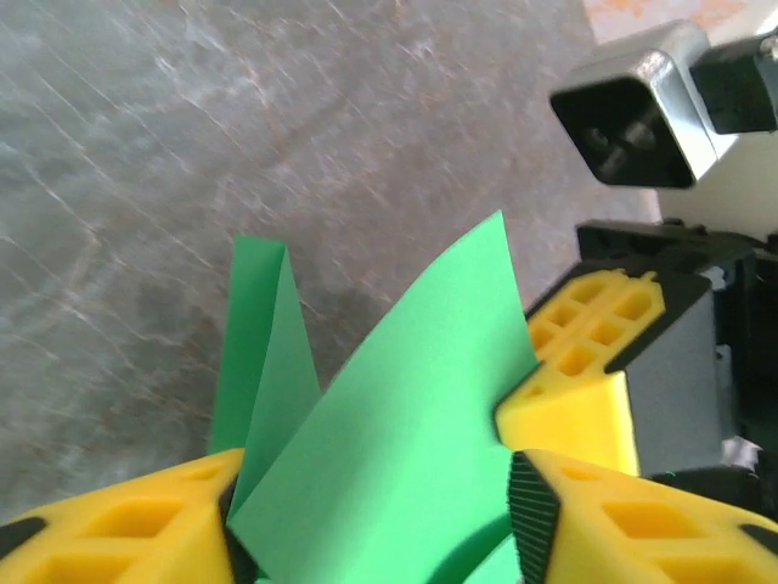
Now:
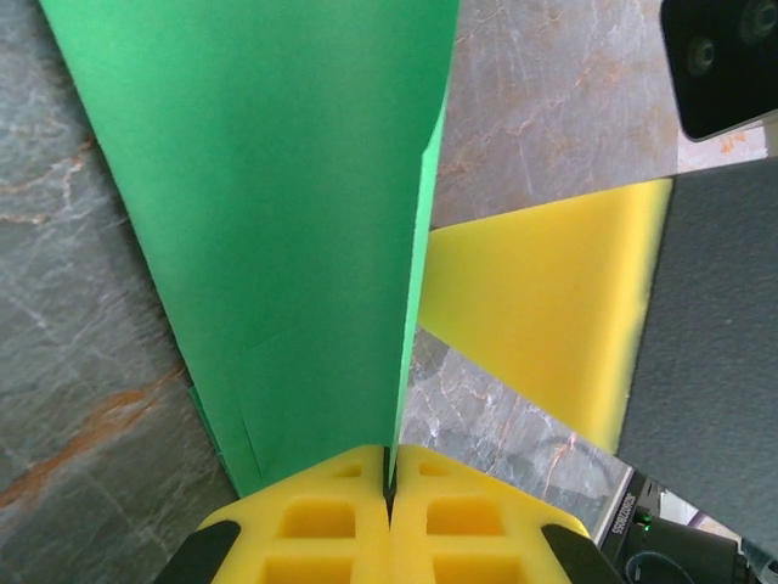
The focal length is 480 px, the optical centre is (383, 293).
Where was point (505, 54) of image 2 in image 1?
[442, 182]
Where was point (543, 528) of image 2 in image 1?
on the gripper
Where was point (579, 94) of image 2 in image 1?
[509, 169]
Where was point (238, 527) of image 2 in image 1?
on the gripper
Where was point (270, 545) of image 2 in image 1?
on the gripper
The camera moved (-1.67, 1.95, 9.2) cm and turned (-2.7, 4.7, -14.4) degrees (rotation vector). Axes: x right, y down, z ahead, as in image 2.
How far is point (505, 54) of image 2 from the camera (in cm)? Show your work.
In image 1: (442, 182)
Lens distortion: small
Corrected for the turn = (442, 182) rotated by (2.7, -4.7, 14.4) degrees = (432, 173)
Shift in y = 173 − 54 = 119 px
Pixels from centre = 173 − 293 = -120 px
Depth = (focal length × move down − pixels from centre × move ahead) ÷ shift = (480 × 1.95 − (-120) × 9.2) ÷ 119 = (936 − (-1104)) ÷ 119 = 2040 ÷ 119 = 17.1 cm
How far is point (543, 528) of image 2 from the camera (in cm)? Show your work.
In image 1: it moves with the camera, so can't triangulate
Estimated depth ≈ 6.2 cm
